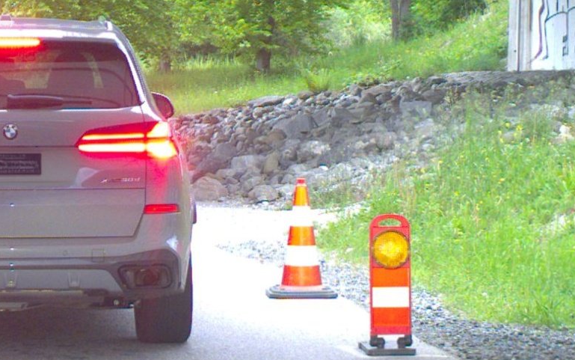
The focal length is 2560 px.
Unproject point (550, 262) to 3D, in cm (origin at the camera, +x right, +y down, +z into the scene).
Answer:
(196, 60, 1919)

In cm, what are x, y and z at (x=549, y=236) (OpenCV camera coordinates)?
(200, 43, 1967)

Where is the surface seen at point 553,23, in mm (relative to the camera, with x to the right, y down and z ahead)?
(4909, -2856, 47315)

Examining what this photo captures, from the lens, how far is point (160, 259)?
12.8 metres

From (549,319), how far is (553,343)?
1235 millimetres

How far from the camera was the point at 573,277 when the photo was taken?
58.7 feet

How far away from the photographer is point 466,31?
5537 cm

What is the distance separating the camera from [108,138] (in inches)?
502

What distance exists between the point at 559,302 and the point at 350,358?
3951 millimetres

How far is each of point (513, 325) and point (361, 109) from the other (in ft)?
80.9

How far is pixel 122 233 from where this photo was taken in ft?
41.7

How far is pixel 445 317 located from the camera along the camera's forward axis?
51.5 feet

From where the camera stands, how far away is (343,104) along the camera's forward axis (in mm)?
44253

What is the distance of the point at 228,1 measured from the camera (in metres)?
52.8

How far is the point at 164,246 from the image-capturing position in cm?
1275

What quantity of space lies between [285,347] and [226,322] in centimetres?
143

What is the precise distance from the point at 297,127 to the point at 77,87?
2647cm
